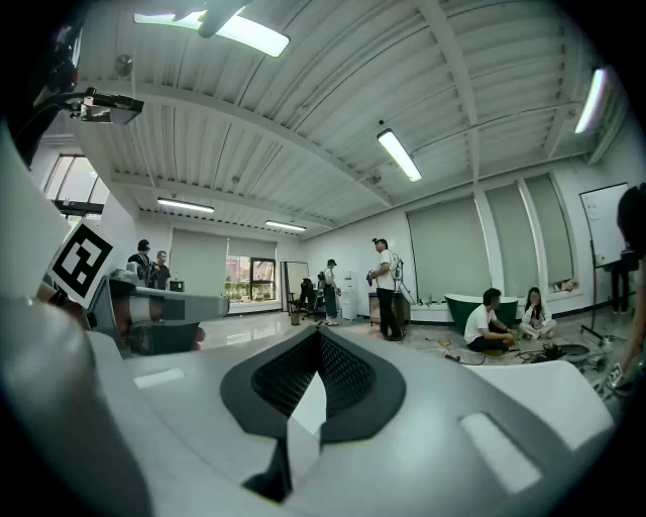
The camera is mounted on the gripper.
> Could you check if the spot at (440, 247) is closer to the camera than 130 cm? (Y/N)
N.
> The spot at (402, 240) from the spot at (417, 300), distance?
1460 mm.
